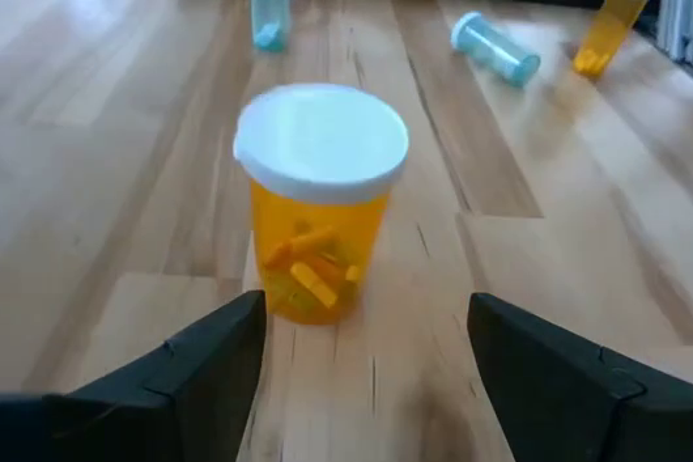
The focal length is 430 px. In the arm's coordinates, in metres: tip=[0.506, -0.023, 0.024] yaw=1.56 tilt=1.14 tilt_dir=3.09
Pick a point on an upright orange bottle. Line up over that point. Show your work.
Upright orange bottle: pixel (315, 196)
Spot straight below the gripper: (360, 379)
Error right in the picture ~ -0.018 m
Error up in the picture ~ 0.014 m
Picture right, in the arm's axes = (cos(yaw), sin(yaw)) = (cos(1.56), sin(1.56)) = (0.011, 1.000)
Picture up, in the arm's axes = (-sin(yaw), cos(yaw)) = (-1.000, 0.011)
Move = error right * picture right + error up * picture up = -0.018 * (0.011, 1.000) + 0.014 * (-1.000, 0.011) = (-0.014, -0.018) m
New position = tip + move = (0.506, -0.023) + (-0.014, -0.018) = (0.492, -0.041) m
Distance to move = sqrt((-0.014)**2 + (-0.018)**2) = 0.023 m
Lined up to begin with (within 0.02 m)? 0.023 >= 0.02, so no
